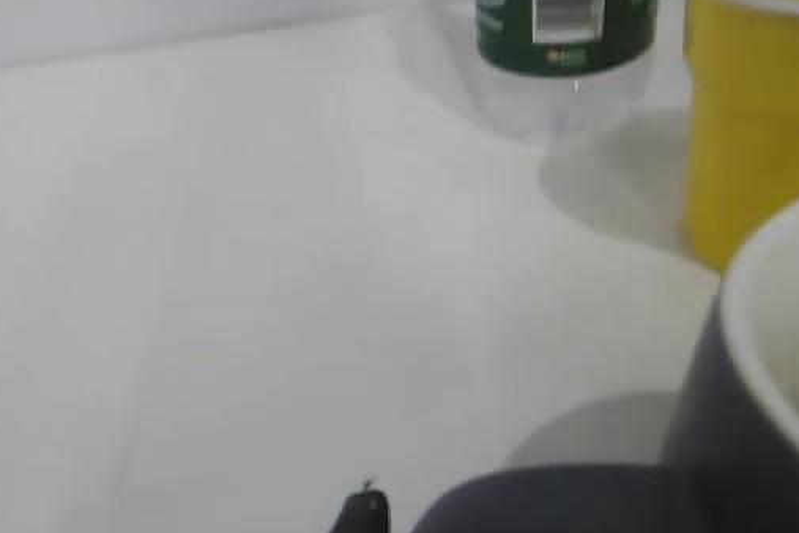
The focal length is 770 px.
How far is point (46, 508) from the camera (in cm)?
17.4
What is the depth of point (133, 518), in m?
0.170
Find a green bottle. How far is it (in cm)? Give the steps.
Pixel: (530, 32)
Endpoints: (478, 34), (653, 34)
Span in pixels = 653 − 478 = 175 px
Physical span ≈ 5.2 cm
Distance = focal length × physical span / span in pixels = 770 × 5.2 / 175 = 22.9 cm
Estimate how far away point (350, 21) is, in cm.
34.4
